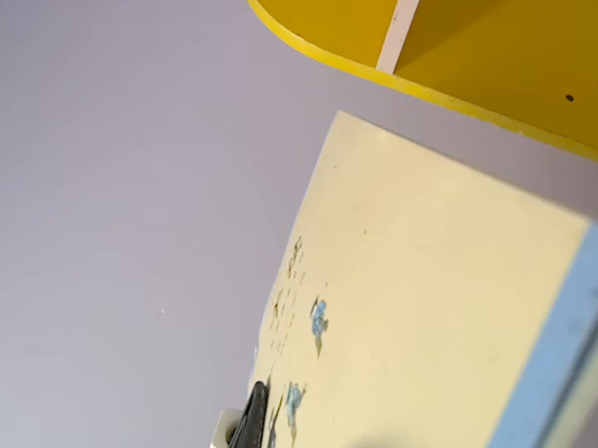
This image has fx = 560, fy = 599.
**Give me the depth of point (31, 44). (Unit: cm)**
76.2 centimetres.

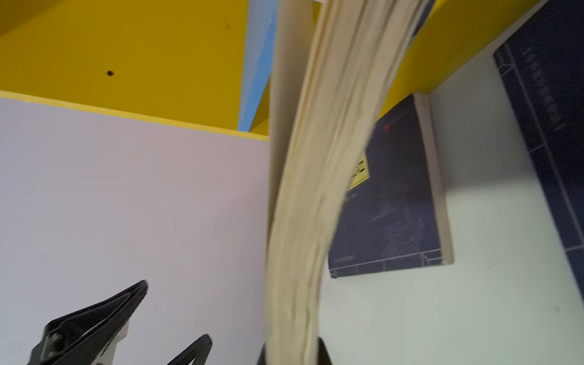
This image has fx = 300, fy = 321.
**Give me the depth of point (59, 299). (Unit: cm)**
51.2 centimetres.

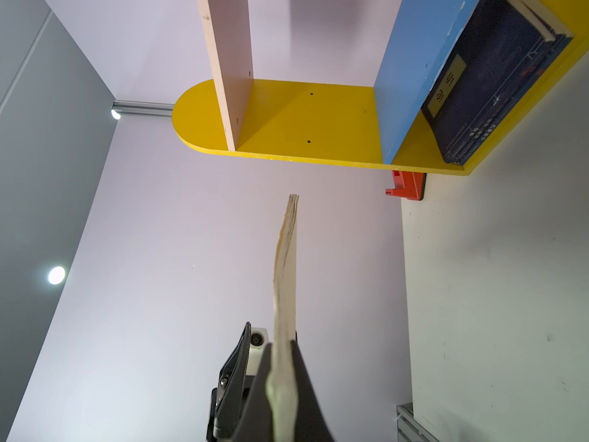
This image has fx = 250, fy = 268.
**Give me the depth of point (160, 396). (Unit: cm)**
60.8 centimetres.

